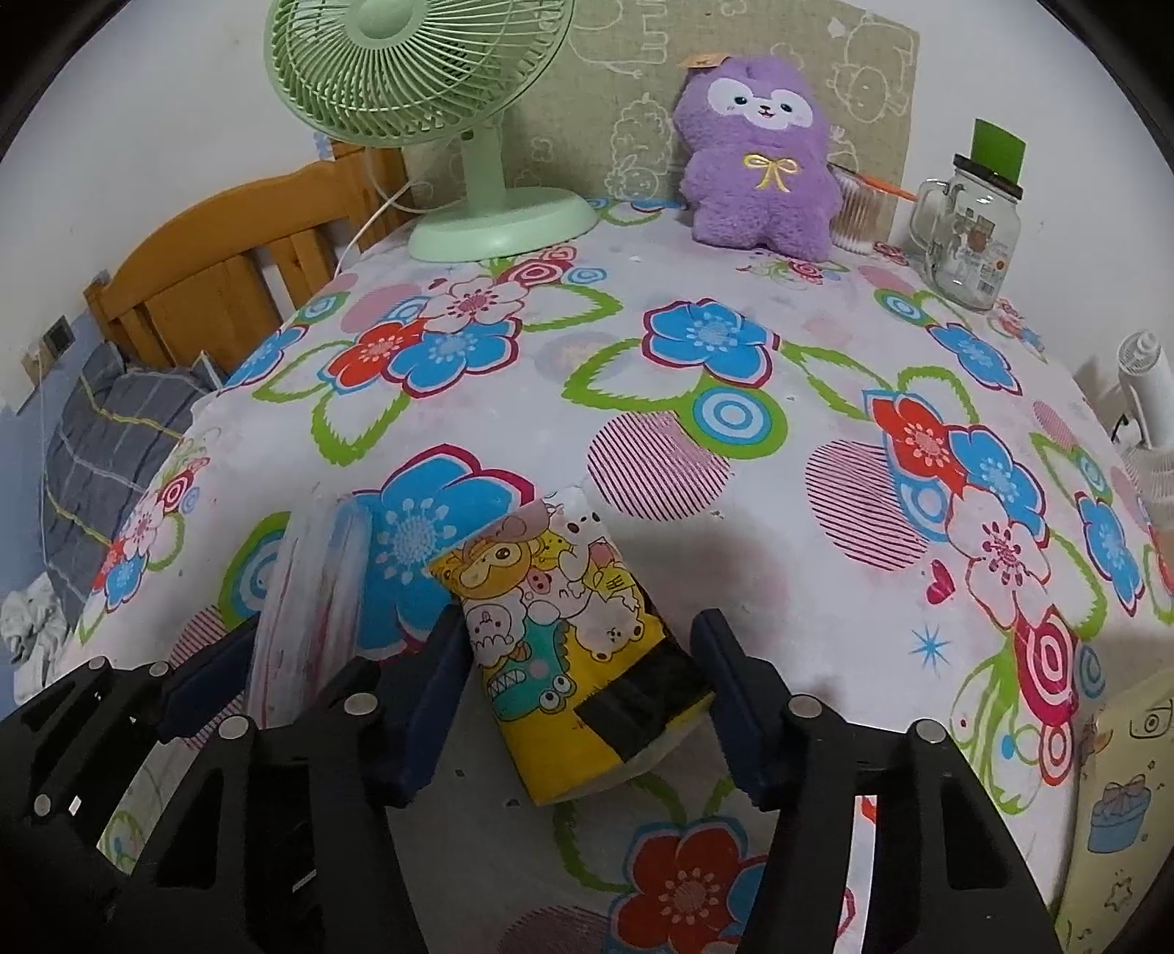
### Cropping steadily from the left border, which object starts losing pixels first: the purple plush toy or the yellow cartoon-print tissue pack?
the yellow cartoon-print tissue pack

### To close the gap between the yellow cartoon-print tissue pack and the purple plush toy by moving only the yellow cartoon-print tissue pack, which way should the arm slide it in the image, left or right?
right

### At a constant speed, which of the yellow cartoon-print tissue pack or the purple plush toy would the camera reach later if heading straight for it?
the purple plush toy

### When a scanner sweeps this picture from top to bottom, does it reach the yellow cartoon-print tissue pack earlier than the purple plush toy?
no

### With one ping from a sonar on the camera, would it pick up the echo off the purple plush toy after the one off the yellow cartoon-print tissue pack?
yes

